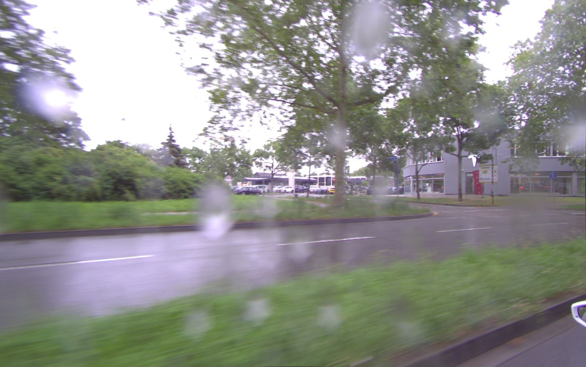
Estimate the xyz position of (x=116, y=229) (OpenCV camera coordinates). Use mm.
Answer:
(-4906, 1142, 8224)

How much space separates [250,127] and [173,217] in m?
7.92

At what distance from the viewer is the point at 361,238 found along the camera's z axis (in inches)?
302

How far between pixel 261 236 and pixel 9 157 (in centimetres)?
1831

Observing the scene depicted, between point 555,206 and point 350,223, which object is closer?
point 350,223

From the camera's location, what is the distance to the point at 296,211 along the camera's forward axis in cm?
1145

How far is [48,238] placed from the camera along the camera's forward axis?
7.68m

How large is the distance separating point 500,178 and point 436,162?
871 cm

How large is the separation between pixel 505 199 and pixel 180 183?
29.5 metres

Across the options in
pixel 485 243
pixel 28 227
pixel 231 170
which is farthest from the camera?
pixel 231 170

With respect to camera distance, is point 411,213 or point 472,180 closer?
point 411,213

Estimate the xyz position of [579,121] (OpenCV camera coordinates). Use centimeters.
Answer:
(2748, -592, 2908)

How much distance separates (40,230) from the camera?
24.0 feet

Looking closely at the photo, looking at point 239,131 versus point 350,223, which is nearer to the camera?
point 350,223

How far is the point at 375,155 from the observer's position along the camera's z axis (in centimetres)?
4304

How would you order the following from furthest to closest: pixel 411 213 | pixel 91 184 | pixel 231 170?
pixel 231 170 > pixel 91 184 > pixel 411 213

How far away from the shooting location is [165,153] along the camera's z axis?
43.9m

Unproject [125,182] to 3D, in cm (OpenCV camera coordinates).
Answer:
(-1207, -21, 2137)

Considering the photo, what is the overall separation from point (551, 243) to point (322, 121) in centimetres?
1669

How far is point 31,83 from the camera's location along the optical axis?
33.1ft

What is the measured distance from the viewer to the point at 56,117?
11388mm

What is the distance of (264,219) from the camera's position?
10399mm

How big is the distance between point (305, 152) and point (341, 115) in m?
24.7
